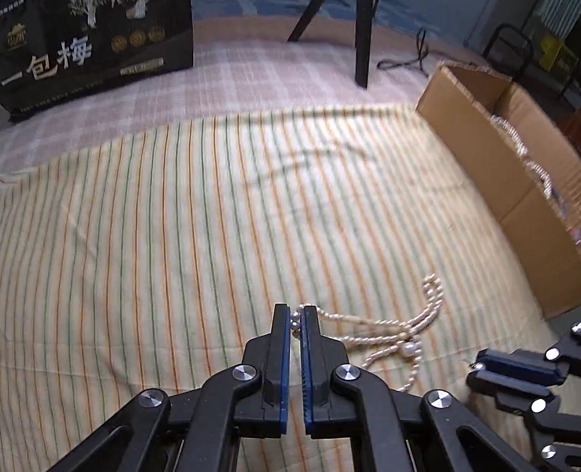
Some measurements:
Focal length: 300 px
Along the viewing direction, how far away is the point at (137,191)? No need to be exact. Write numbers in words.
eighteen centimetres
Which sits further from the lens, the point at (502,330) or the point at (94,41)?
the point at (94,41)
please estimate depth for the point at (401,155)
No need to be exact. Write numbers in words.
twenty-four centimetres
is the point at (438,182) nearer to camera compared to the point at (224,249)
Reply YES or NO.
NO
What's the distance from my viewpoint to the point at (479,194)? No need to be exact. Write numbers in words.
twenty-three centimetres
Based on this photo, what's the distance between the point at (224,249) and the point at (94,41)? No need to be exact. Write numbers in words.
twenty-five centimetres
